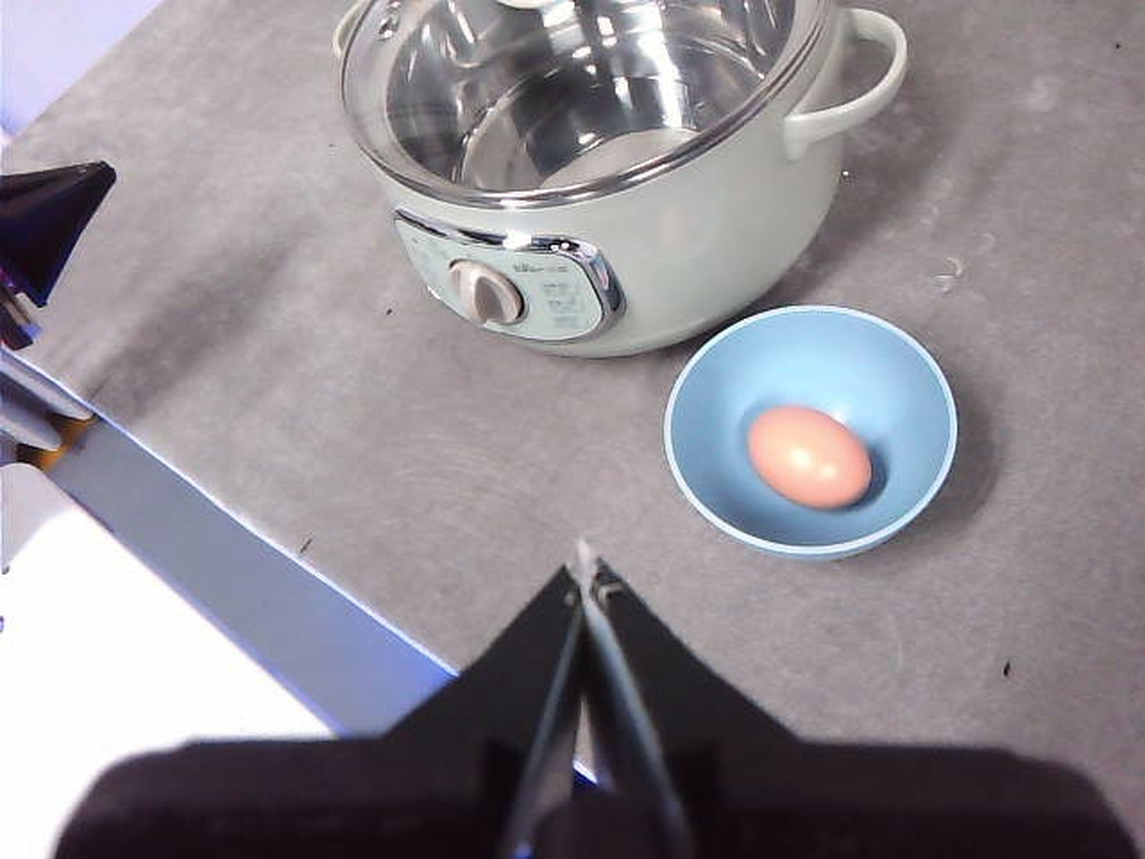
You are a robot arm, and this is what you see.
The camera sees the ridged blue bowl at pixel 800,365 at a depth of 39.0 centimetres.
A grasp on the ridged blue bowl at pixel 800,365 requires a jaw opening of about 11.9 centimetres.
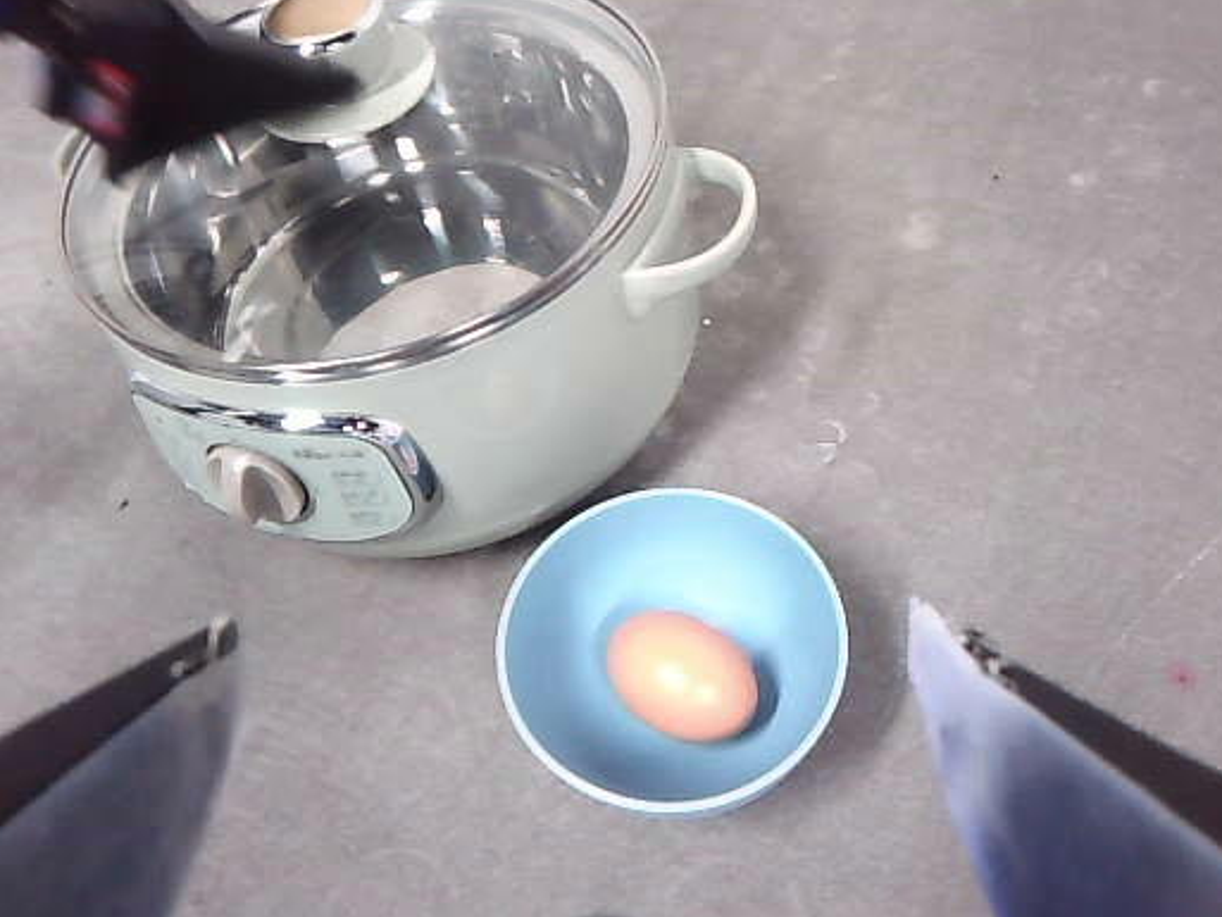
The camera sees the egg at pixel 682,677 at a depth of 37.8 centimetres.
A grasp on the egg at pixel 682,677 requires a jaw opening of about 5.8 centimetres.
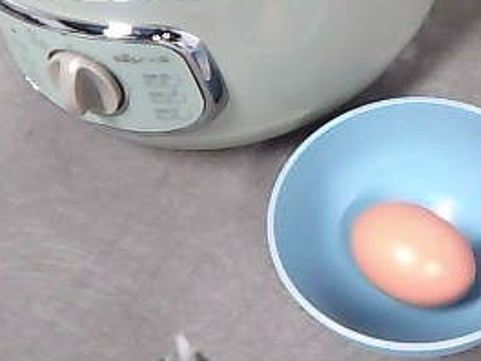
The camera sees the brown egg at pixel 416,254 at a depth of 35.7 centimetres.
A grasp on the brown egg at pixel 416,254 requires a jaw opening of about 4.2 centimetres.
